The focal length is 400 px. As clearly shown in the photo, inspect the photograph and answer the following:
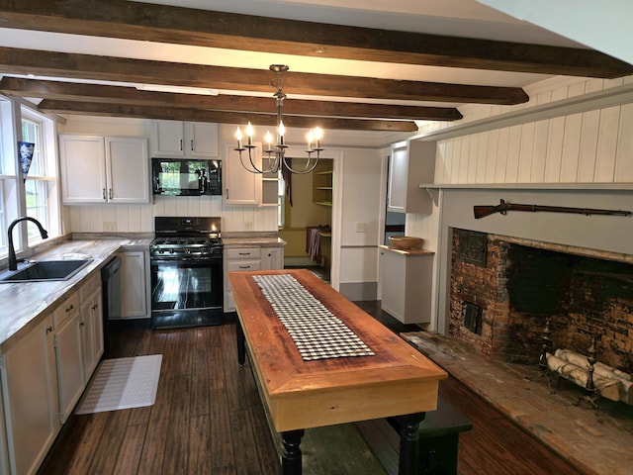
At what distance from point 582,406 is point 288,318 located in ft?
7.71

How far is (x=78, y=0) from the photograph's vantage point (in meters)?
1.72

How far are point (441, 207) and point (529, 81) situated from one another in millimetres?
1571

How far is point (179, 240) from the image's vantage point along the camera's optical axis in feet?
15.4

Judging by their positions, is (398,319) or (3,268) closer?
(3,268)

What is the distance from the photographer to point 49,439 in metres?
2.29

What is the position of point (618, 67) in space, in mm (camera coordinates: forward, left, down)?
(2346, -1757, -987)

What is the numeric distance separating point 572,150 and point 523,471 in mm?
2116

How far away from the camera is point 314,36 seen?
79.1 inches

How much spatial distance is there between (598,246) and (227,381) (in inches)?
114

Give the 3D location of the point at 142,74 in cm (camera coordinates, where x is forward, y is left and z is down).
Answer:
(269, 116, -109)

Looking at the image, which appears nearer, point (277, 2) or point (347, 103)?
point (277, 2)

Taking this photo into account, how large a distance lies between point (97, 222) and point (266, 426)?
3.41 metres

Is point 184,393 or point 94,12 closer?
point 94,12

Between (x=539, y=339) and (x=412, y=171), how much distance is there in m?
2.08

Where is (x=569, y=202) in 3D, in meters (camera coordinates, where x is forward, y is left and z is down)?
(2.77, -1.74, -0.24)

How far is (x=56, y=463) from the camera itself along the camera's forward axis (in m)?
2.32

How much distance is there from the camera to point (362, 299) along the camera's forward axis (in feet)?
19.2

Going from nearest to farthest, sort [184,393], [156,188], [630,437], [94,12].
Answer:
[94,12]
[630,437]
[184,393]
[156,188]

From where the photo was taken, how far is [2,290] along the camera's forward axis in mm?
2465

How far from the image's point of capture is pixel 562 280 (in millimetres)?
3588

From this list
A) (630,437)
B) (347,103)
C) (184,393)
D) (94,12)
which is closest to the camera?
(94,12)

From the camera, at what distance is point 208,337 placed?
169 inches
